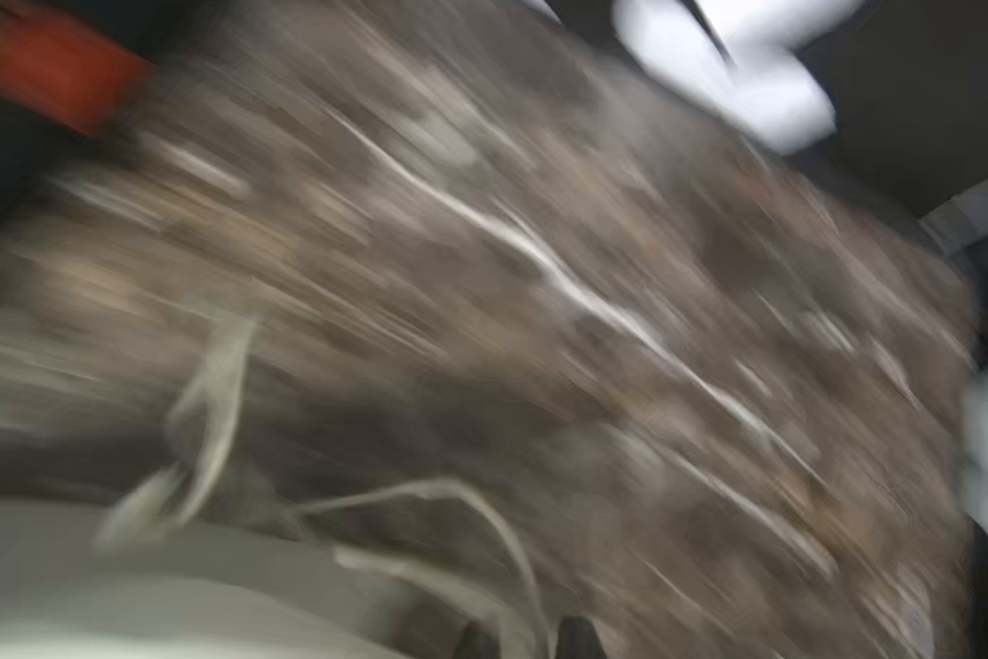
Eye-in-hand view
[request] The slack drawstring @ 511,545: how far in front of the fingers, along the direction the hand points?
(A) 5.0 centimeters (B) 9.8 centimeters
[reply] (B) 9.8 centimeters
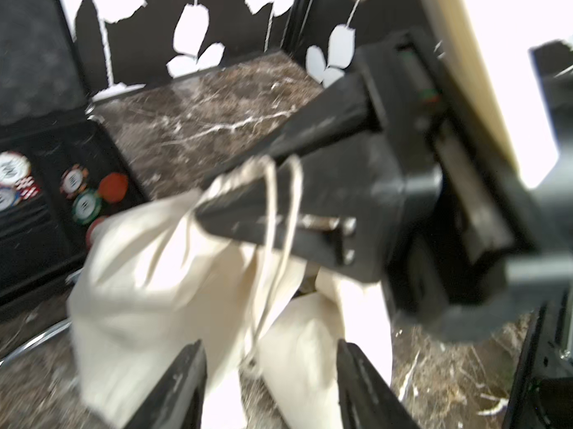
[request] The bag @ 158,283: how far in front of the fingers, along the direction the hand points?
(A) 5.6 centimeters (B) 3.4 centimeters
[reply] (B) 3.4 centimeters
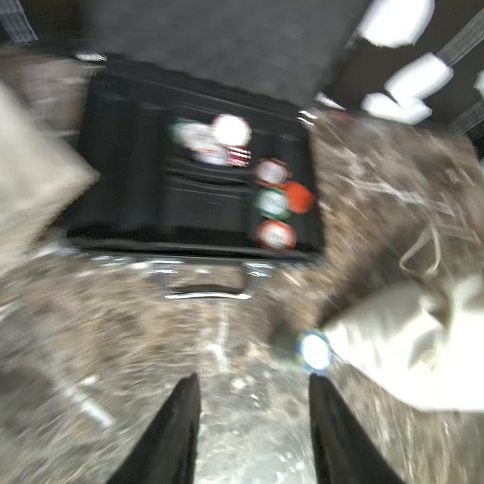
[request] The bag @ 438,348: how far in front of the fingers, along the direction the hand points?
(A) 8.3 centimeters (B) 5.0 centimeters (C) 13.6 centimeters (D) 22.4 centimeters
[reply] (C) 13.6 centimeters
